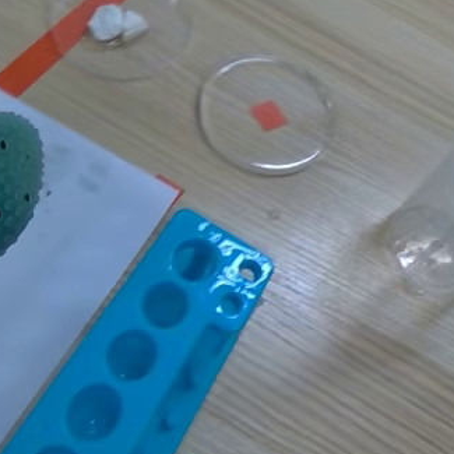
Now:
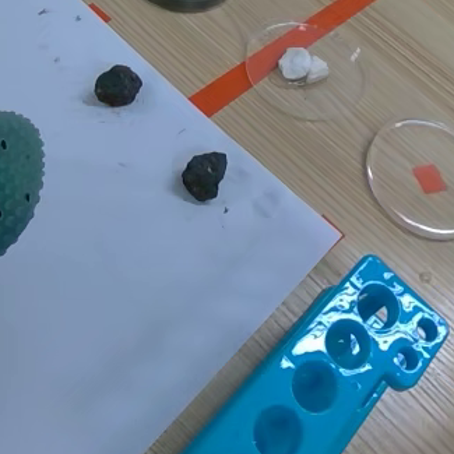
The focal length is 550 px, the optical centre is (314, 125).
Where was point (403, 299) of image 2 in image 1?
[221, 246]
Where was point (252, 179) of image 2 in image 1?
[73, 154]
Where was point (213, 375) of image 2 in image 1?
[56, 363]
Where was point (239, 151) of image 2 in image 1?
[55, 127]
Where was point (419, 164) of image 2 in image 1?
[256, 102]
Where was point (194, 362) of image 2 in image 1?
[33, 356]
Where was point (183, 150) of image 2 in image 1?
out of view
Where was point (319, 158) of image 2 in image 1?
[147, 117]
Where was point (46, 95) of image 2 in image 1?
out of view
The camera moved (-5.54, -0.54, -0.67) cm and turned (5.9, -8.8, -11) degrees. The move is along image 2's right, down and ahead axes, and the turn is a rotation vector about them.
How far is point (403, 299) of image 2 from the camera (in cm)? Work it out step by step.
In image 1: (221, 246)
Lens distortion: small
Corrected for the turn = (221, 246) rotated by (-5.9, 8.8, 11) degrees = (278, 292)
Parallax in x = 278 - 403 = -125 px
Pixels from centre = 278 - 314 = -36 px
Depth = (focal length * move right - pixels from centre * move ahead) / parallax = (550 * (-5.54) - (-36) * (-0.67)) / (-125) = (-3047 - 24.12) / (-125) = -3071.12 / (-125) = 24.6 cm
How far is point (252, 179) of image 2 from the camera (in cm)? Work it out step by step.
In image 1: (73, 154)
Lens distortion: small
Corrected for the turn = (73, 154) rotated by (-5.9, 8.8, 11) degrees = (160, 171)
Parallax in x = 160 - 252 = -92 px
Pixels from centre = 160 - 314 = -154 px
Depth = (focal length * move right - pixels from centre * move ahead) / parallax = (550 * (-5.54) - (-154) * (-0.67)) / (-92) = (-3047 - 103.18) / (-92) = -3150.18 / (-92) = 34.2 cm
